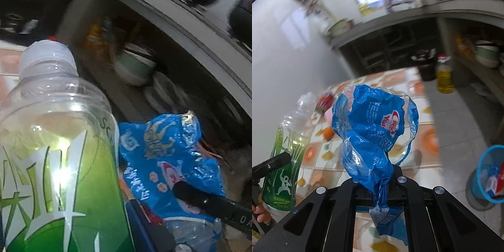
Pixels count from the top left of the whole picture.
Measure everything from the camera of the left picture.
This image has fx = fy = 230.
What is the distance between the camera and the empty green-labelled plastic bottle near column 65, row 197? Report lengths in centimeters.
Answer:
The empty green-labelled plastic bottle near column 65, row 197 sits about 8.4 cm away.
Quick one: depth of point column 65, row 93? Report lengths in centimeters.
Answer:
I'd say 11.5 cm.
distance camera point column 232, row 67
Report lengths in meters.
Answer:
Roughly 0.542 m.
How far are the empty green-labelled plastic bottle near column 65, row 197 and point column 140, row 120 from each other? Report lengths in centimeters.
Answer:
It's about 75.9 cm.
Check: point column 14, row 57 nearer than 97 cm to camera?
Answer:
Yep
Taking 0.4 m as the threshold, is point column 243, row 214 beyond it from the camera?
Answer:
Nope
